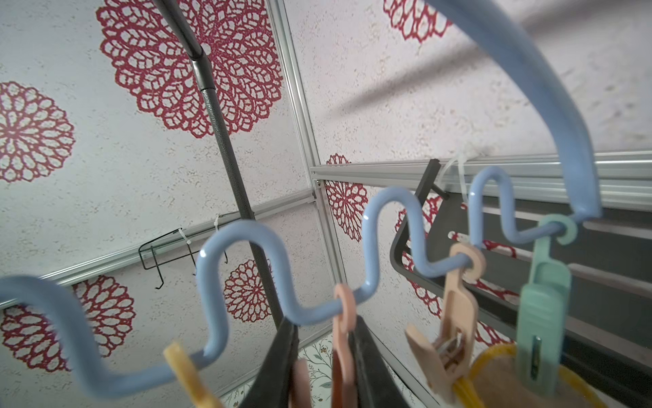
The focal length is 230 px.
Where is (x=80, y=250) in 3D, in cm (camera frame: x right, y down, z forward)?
(-51.3, 10.0, 48.1)

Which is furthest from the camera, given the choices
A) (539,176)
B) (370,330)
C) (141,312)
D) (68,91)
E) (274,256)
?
(370,330)

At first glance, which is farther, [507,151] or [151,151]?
[151,151]

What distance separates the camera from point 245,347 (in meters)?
0.642

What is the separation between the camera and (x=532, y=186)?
18.3 centimetres

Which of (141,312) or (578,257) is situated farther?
(141,312)

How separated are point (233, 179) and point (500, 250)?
294 mm

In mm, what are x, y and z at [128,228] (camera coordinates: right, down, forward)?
(-436, 59, 509)

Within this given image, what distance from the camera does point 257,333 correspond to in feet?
2.143

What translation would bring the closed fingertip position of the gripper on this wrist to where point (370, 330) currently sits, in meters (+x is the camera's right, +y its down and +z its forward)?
(0.134, 0.297, 0.554)

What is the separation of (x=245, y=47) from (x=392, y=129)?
1.466ft

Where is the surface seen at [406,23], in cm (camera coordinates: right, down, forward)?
(10.2, -20.1, 27.8)

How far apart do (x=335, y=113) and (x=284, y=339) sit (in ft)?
1.534

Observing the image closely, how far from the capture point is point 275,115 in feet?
2.003

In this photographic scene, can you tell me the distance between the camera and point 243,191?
11.90 inches

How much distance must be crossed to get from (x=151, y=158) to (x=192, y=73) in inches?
8.03

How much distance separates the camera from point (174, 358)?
0.075 meters

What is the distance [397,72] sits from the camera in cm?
31.1

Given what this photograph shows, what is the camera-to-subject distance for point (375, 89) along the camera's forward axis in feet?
1.174

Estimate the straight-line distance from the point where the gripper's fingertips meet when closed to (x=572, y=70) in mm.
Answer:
242

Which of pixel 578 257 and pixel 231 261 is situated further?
pixel 231 261

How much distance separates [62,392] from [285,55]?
873 mm

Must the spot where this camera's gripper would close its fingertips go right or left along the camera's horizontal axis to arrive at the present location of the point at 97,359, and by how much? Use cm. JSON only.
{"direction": "left", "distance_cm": 7.3}

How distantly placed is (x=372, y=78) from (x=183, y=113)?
43.6cm

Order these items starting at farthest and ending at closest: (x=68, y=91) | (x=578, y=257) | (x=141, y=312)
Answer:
(x=141, y=312) → (x=68, y=91) → (x=578, y=257)

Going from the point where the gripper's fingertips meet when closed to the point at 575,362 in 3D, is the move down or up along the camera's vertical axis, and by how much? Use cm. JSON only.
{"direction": "down", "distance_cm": 3.7}

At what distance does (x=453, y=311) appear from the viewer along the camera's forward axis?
0.393ft
